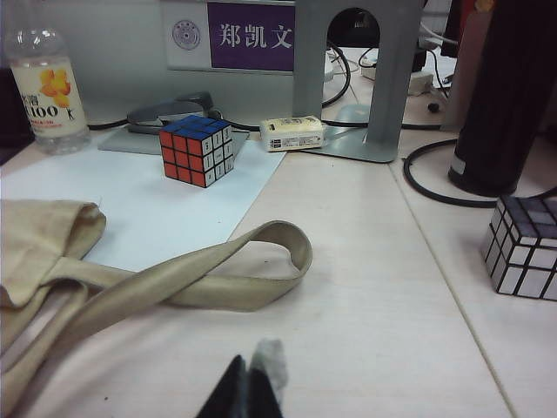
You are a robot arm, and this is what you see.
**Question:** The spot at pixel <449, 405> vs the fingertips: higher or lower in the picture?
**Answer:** lower

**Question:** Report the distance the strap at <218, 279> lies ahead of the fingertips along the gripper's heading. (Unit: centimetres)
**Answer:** 15.4

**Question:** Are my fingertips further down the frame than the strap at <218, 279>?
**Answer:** yes

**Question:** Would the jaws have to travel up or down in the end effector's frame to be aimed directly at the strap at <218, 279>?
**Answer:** down

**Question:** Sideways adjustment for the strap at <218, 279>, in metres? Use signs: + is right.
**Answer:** -0.041

